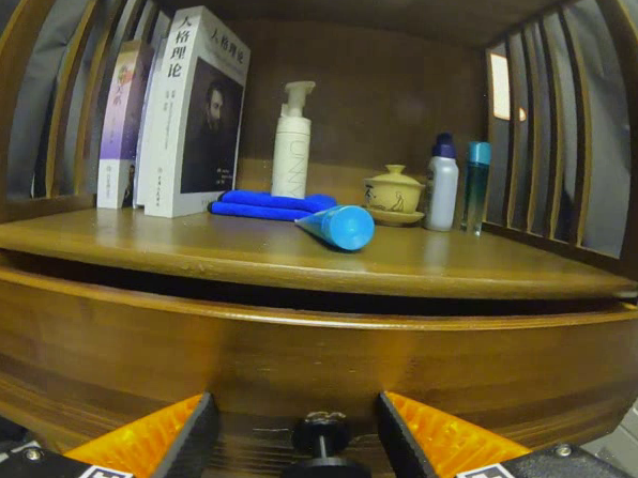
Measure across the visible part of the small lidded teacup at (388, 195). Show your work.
Physical span: about 7.1 cm
Edge pixels: (364, 195), (422, 195)
Span in pixels = 422 - 364 = 58 px
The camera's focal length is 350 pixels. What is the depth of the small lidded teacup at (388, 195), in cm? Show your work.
Depth = focal length * physical span / span in pixels = 350 * 7.1 / 58 = 42.8 cm
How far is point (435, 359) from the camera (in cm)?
13.4
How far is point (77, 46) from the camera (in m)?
0.239
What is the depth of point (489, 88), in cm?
45.0
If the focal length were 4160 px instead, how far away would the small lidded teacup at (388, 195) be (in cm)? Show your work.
Depth = focal length * physical span / span in pixels = 4160 * 7.1 / 58 = 509.2 cm
